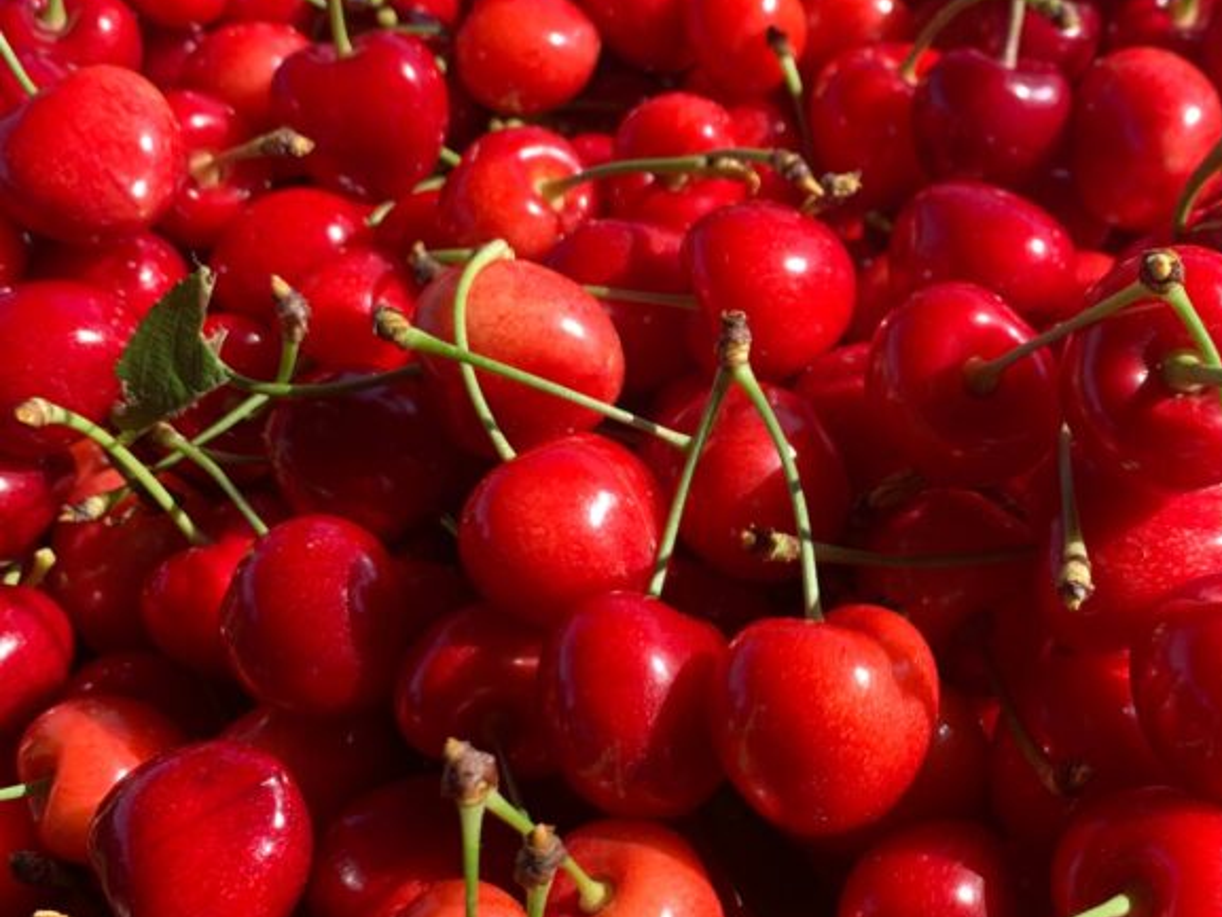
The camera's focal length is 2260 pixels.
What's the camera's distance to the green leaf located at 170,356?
Approximately 24.4 centimeters.
